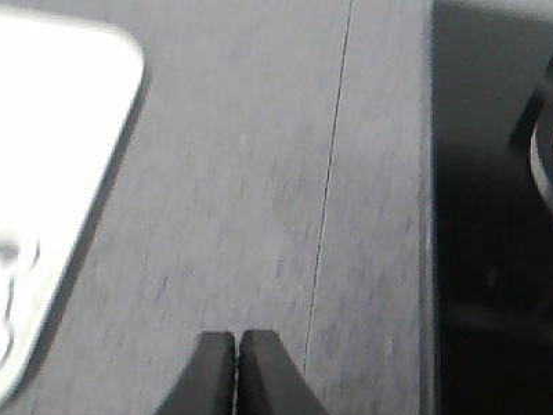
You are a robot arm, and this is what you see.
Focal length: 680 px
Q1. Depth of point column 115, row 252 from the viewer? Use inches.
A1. 13.7 inches

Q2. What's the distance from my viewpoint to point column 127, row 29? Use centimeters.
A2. 48.1 centimeters

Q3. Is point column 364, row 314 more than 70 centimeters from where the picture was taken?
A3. no

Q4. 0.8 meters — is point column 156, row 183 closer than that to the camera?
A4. yes

